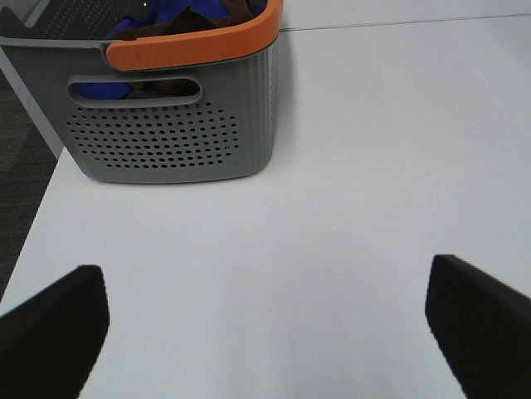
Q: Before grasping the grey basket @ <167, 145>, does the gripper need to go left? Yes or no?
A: Yes.
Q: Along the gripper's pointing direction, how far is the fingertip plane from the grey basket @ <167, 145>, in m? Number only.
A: 0.313
